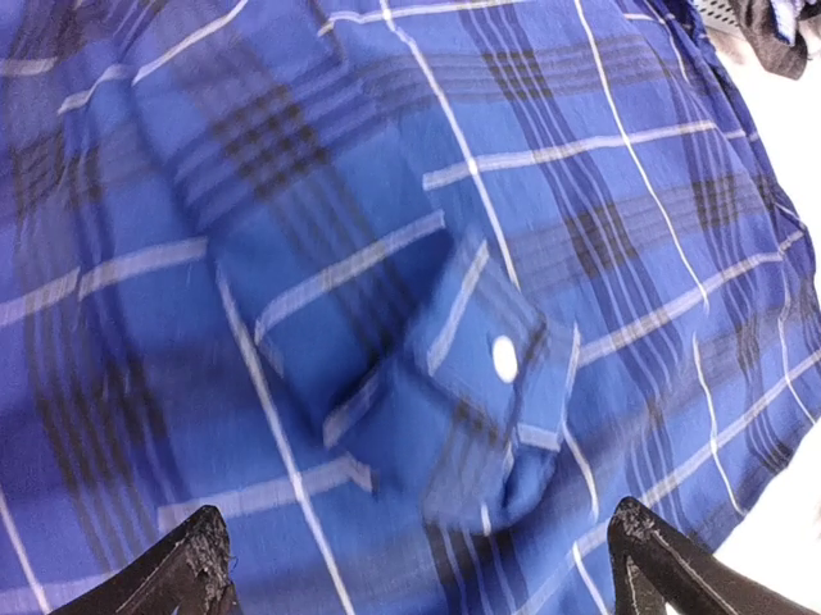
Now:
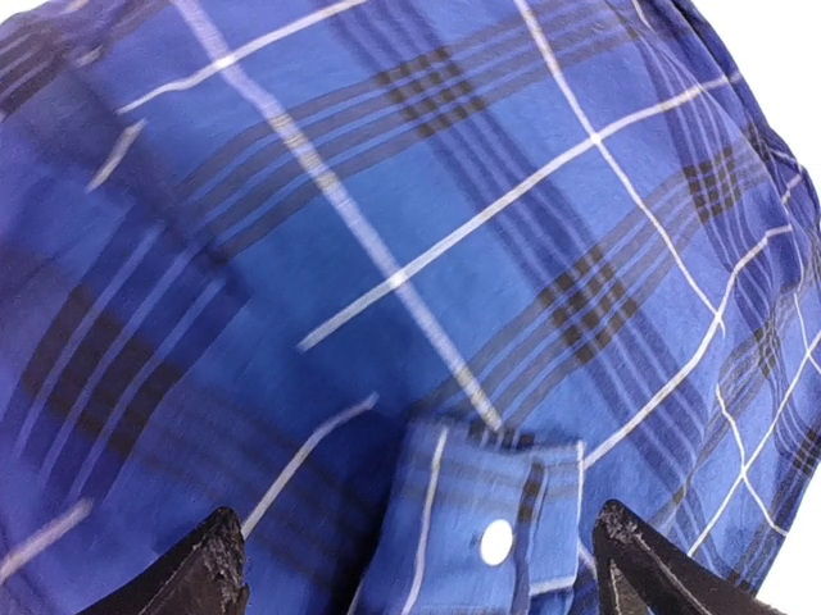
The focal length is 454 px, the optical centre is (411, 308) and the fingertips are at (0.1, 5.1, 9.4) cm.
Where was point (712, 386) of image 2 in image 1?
[690, 337]
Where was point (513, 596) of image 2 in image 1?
[510, 419]
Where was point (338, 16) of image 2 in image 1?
[467, 11]
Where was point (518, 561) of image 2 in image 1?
[518, 396]
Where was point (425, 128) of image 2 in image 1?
[510, 94]
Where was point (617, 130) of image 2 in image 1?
[644, 141]
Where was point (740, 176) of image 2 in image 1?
[739, 201]
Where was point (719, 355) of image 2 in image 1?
[700, 322]
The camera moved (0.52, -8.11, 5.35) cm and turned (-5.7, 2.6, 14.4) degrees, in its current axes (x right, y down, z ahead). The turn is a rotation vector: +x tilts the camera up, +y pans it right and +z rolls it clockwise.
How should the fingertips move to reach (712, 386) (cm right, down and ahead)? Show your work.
In image 1: (690, 337)
Lens distortion: too large to triangulate
Depth by eye ~ 17.7 cm
Right of the camera ~ 14.0 cm
Down from the camera ~ 3.6 cm
Offset = (right, down, depth) - fingertips = (14.0, 3.6, 17.7) - (0.1, 5.1, 9.4) = (13.9, -1.5, 8.3) cm
Would closing now pinch that exact spot? no
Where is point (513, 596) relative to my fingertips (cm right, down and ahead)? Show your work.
In image 1: (510, 419)
Lens distortion: too large to triangulate
Depth by eye ~ 12.9 cm
Right of the camera ~ 3.4 cm
Down from the camera ~ 9.7 cm
Offset = (right, down, depth) - fingertips = (3.4, 9.7, 12.9) - (0.1, 5.1, 9.4) = (3.3, 4.6, 3.5) cm
Would closing now pinch that exact spot? no
